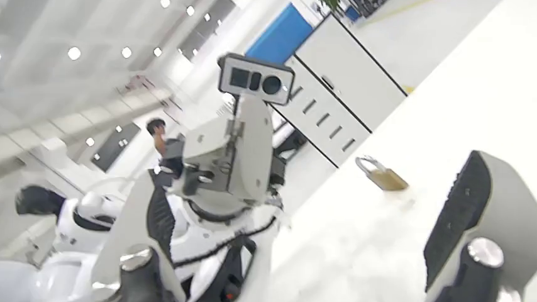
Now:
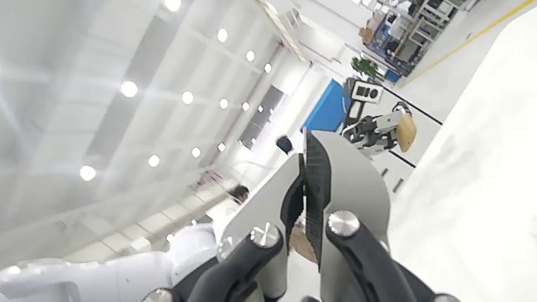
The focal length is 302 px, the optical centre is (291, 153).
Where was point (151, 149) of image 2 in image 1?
[72, 39]
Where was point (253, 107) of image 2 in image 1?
[198, 14]
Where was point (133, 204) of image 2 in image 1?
[47, 102]
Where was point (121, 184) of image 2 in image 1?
[32, 76]
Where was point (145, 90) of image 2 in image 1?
out of view
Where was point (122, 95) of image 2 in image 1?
out of view
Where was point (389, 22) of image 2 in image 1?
out of view
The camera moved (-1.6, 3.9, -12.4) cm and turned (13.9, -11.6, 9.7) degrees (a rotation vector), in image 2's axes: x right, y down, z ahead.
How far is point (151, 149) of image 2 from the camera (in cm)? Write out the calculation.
In image 1: (72, 39)
Lens distortion: too large to triangulate
Depth by eye ≈ 490.2 cm
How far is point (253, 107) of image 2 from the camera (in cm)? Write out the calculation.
In image 1: (198, 14)
Lens distortion: small
With the camera's turn undone = (198, 14) rotated by (-13.9, 11.6, -9.7) degrees = (252, 110)
Parallax in y = 110 - 107 = 3 px, too small to triangulate
Depth by eye ≈ 649.2 cm
